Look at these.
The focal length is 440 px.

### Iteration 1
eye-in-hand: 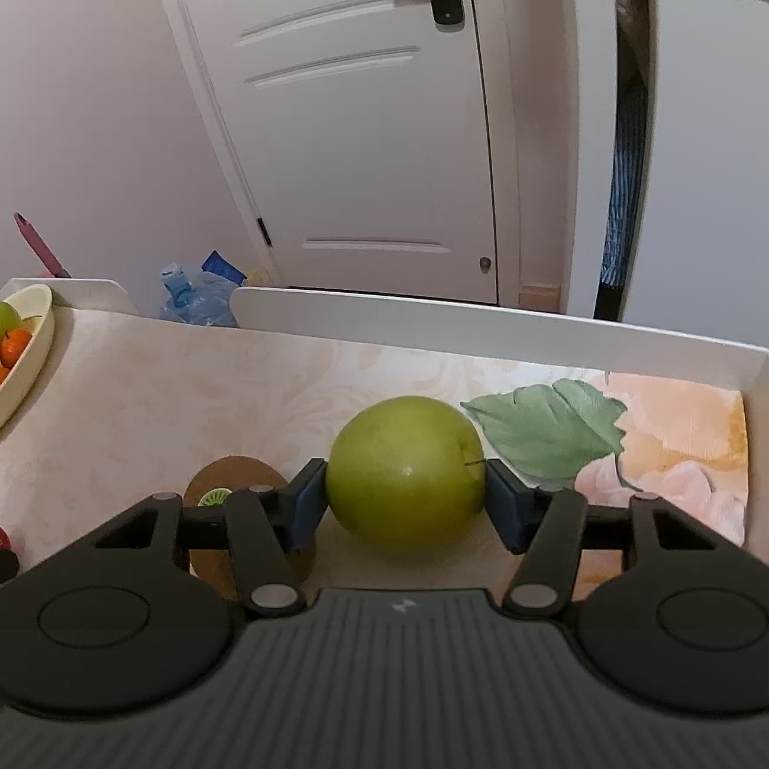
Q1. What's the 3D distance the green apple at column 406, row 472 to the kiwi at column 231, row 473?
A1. 7.8 centimeters

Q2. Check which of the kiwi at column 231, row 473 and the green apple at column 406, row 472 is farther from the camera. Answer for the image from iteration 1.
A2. the kiwi


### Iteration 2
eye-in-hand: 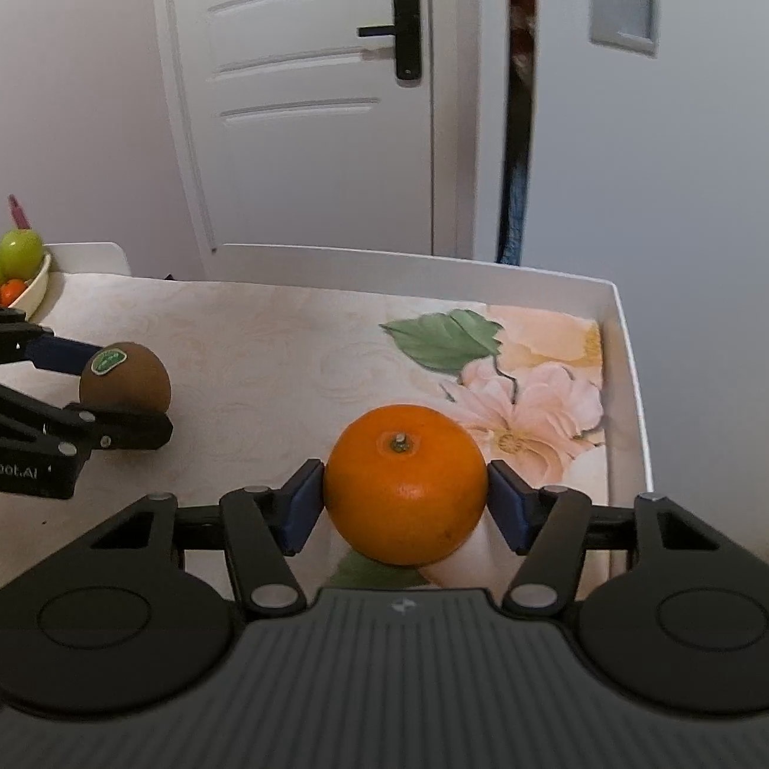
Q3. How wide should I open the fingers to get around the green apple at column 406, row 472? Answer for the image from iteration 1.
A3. 4.5 centimeters

